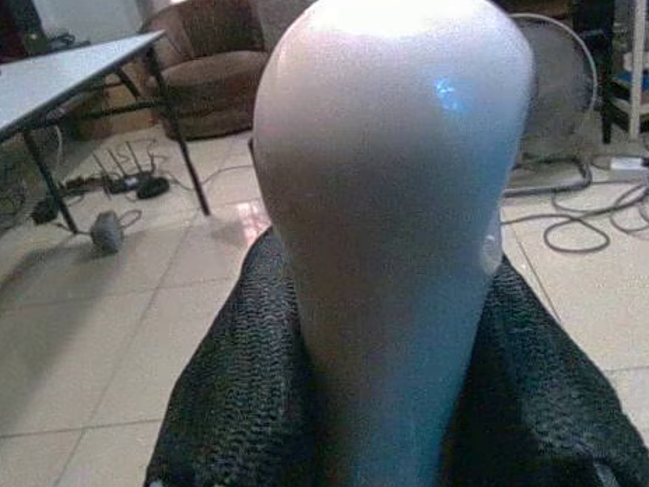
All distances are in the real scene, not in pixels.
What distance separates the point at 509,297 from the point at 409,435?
2.0 centimetres

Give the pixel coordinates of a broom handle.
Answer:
(392, 237)

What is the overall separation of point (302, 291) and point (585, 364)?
0.110 ft

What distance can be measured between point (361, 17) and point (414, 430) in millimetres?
46

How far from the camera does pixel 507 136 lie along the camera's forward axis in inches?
2.36

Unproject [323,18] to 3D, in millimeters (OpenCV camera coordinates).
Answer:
(0, -25, 62)

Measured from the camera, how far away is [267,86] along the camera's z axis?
0.064 m

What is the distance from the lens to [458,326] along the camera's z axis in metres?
0.059

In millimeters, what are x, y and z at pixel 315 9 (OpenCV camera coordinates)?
(-1, -27, 65)

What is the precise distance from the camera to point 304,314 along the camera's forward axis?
6.1cm

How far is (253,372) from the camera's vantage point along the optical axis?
2.48 inches

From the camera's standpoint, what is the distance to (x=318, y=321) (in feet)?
0.195

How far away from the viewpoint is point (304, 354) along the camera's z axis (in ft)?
0.215

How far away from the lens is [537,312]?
0.227 feet
